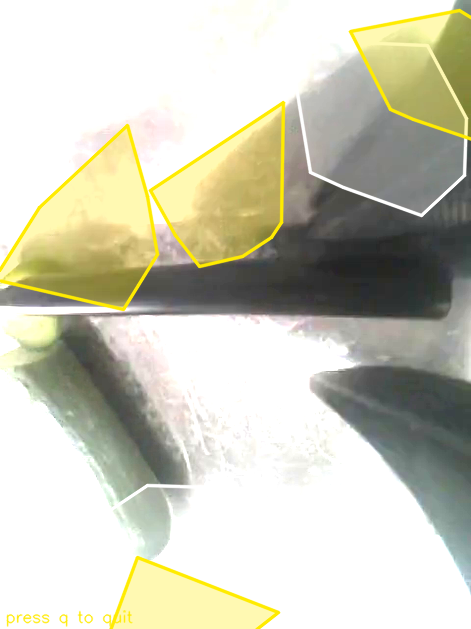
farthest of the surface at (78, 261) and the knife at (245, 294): the surface at (78, 261)
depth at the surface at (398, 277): 0.104m
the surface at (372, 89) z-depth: 0.111m
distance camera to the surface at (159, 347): 0.156m
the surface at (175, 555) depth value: 0.185m
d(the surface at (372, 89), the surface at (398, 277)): 0.044m
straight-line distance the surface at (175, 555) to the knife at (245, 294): 0.123m
